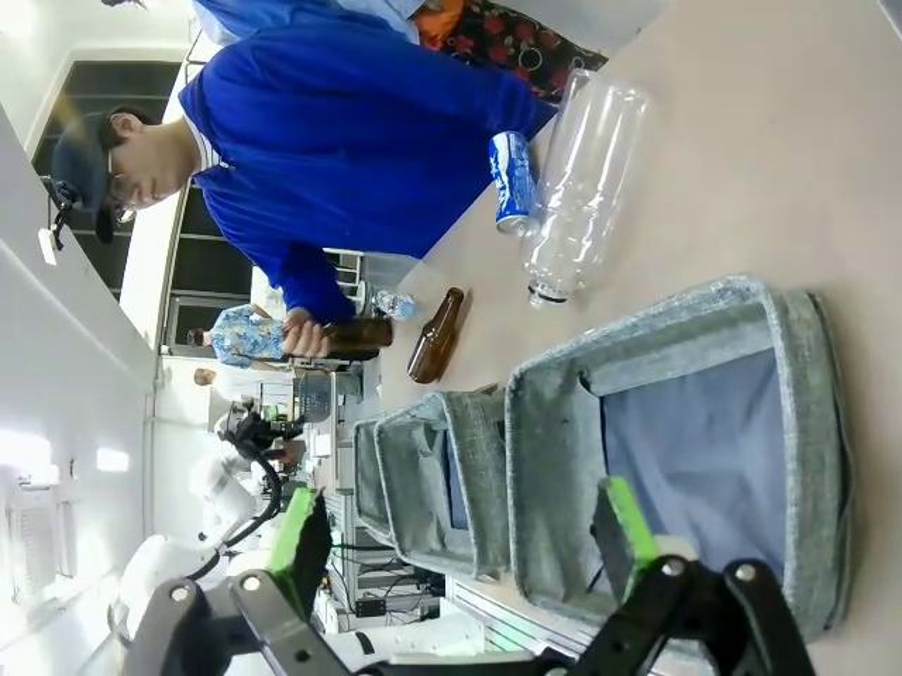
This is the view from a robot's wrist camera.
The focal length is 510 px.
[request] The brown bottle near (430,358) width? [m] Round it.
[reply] 0.05 m
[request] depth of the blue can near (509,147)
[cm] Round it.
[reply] 59 cm
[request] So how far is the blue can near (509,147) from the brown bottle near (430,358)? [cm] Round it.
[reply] 38 cm
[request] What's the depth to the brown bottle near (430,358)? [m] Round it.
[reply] 0.83 m
